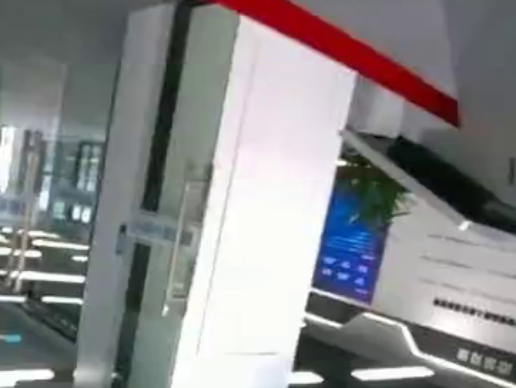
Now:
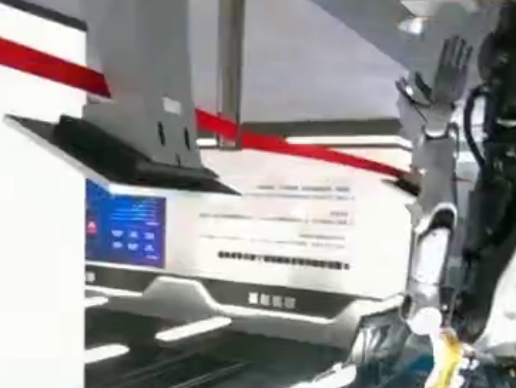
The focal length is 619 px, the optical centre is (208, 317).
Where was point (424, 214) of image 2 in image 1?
out of view
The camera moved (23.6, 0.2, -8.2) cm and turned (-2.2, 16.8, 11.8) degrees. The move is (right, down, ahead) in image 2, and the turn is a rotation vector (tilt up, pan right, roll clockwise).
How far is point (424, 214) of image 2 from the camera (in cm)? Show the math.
In image 1: out of view, so can't triangulate
Depth ≈ 177.1 cm
